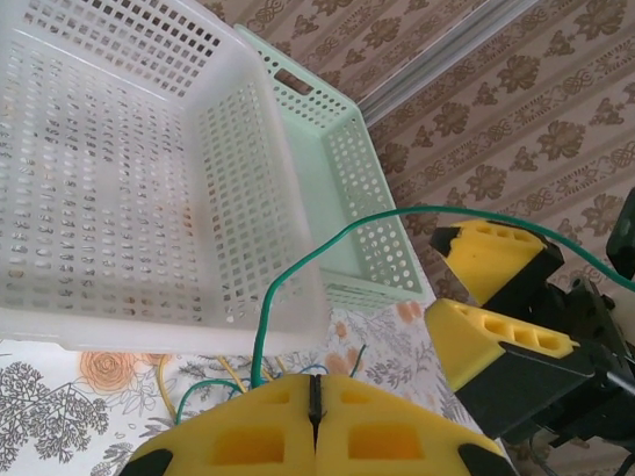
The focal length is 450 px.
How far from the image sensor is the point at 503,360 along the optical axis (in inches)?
7.76

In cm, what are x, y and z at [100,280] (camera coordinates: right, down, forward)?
(-16.5, 3.2, 33.9)

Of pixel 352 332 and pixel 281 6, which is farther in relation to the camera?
pixel 281 6

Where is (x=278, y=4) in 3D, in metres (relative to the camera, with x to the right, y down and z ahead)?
(-0.056, -0.328, 0.625)

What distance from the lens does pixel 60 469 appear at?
0.27 metres

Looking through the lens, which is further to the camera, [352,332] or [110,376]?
[352,332]

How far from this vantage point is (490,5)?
784 millimetres

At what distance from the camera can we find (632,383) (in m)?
0.20

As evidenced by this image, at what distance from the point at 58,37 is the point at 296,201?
0.883ft

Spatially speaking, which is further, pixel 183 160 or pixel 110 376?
pixel 183 160

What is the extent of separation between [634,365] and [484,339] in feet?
0.26

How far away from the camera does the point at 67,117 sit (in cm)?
38.5

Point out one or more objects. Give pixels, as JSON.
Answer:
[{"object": "green wire", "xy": [428, 209]}]

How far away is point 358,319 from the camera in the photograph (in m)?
0.59

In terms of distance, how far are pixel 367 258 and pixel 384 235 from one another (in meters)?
0.04

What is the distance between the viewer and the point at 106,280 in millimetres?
342

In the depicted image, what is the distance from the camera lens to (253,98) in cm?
46.9

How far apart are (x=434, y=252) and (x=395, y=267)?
0.28 metres
